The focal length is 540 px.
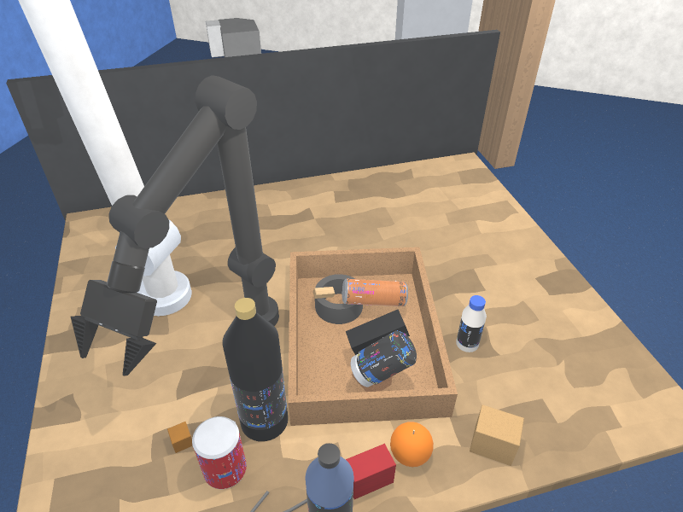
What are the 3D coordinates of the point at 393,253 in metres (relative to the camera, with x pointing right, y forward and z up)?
(0.119, 1.249, 0.005)

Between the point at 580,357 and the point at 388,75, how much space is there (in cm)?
86.2

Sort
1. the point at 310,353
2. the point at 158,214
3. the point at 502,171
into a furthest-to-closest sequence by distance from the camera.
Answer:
the point at 502,171
the point at 310,353
the point at 158,214

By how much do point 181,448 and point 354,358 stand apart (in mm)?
343

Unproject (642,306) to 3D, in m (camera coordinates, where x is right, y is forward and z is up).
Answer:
(1.154, 2.075, -0.195)

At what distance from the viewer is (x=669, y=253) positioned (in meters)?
2.304

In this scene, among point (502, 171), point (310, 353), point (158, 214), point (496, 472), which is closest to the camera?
point (158, 214)

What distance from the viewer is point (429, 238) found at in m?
1.398

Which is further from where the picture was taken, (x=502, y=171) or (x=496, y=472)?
(x=502, y=171)

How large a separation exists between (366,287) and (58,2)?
0.723m

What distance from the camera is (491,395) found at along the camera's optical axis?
1.046m

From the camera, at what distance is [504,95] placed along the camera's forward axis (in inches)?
101.62

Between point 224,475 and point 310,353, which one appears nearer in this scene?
point 224,475

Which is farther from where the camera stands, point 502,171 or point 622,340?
point 502,171

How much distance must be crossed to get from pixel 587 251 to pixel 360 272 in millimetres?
1445

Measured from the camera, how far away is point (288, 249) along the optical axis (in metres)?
1.365

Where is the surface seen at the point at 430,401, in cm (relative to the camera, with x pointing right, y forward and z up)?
(16.0, 97.1, -26.1)

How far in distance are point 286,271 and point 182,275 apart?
0.790 feet

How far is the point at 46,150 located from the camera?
1.348 m

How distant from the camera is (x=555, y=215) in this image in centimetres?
250.3

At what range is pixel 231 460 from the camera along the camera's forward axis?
2.823ft

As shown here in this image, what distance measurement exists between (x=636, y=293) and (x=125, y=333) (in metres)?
1.960

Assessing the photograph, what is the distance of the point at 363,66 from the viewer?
56.30 inches
